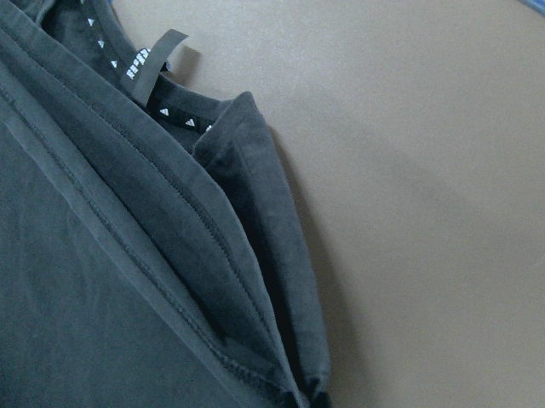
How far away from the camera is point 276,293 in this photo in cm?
20.2

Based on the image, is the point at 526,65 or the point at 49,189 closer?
the point at 526,65

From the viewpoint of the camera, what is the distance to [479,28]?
216mm

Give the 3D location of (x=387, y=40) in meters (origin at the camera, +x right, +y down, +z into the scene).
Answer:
(0.066, -0.095, 0.229)

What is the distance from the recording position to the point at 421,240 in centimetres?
21.3

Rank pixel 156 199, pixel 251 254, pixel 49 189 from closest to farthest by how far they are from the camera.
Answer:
1. pixel 251 254
2. pixel 156 199
3. pixel 49 189

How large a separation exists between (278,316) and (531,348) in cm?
12.7

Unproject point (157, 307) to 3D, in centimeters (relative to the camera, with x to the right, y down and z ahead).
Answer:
(-6.6, 6.0, 22.4)

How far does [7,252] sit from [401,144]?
0.269 m

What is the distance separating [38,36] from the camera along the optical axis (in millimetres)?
271

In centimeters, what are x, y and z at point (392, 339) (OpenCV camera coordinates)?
(6.4, 7.4, 21.1)

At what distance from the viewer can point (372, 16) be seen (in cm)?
23.2

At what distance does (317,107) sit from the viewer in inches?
9.29

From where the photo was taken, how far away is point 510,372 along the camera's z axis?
195 millimetres

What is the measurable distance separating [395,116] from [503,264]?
9.7 cm

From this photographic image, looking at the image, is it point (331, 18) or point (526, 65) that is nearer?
point (526, 65)

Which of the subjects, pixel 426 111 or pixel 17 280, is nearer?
pixel 426 111

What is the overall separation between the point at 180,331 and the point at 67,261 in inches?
3.90

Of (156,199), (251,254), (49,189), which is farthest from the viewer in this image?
(49,189)

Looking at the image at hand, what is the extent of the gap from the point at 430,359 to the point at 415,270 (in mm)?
46

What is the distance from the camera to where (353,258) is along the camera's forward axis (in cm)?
22.1

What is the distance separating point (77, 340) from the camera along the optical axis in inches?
9.73

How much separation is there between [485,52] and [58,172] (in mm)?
268
